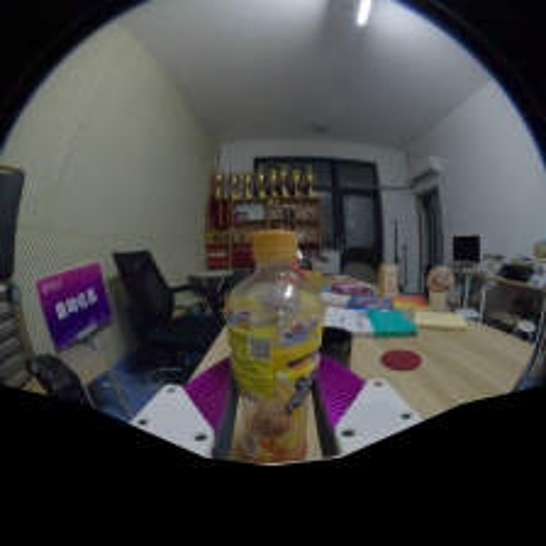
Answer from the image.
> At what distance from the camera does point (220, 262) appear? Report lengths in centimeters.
329.6cm or so.
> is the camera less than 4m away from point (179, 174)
yes
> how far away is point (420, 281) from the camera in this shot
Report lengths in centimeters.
Estimated at 340.0cm.
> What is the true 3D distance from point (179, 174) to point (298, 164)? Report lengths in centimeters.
210.1cm or so.
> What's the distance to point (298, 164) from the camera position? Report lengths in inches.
The depth is 133.0in.
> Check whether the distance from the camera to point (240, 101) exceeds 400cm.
no
